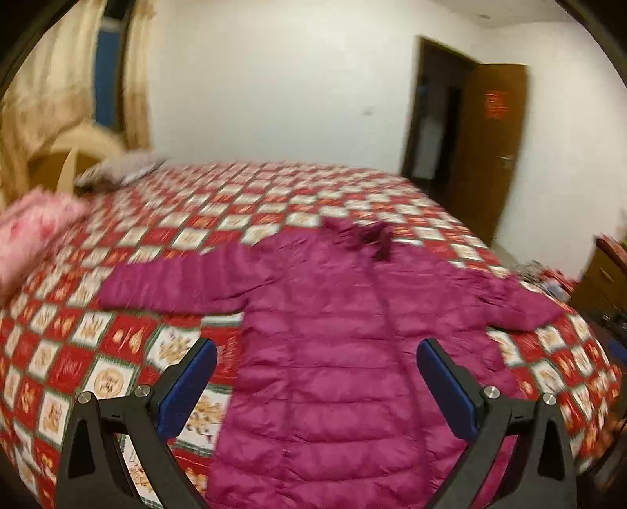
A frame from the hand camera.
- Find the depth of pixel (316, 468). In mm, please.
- approx. 178 millimetres
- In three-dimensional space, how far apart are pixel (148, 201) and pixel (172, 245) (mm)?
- approx. 426 millimetres
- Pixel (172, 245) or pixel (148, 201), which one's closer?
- pixel (172, 245)
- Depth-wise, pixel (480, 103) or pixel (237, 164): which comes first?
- pixel (237, 164)
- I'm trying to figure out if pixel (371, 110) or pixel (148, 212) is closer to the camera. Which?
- pixel (148, 212)
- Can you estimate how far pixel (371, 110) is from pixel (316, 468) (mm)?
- approx. 2339 millimetres
